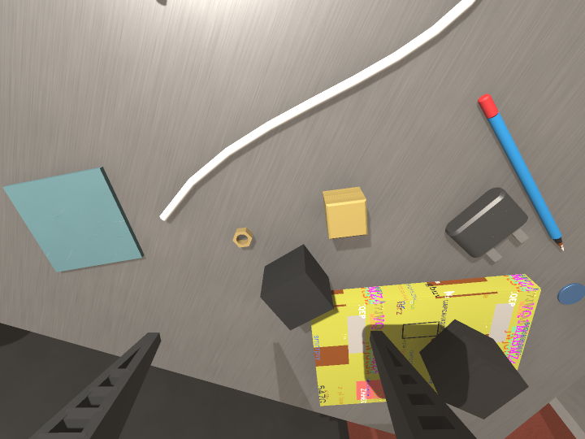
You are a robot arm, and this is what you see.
What distance is there between the plug at pixel (487, 223) and the nut at pixel (240, 241)?
About 175 mm
How far back from the lens is the nut at pixel (240, 241)?
About 235 mm
Guess how far the block at pixel (296, 288) is from the lens.
About 212 mm
what depth is the book at pixel (413, 328) at
About 252 mm
What depth would a depth sensor at the camera report for the cube at pixel (345, 212)?
About 200 mm
I need to know which of the tile at pixel (75, 219) and pixel (326, 105) is farther from the camera.
The tile at pixel (75, 219)
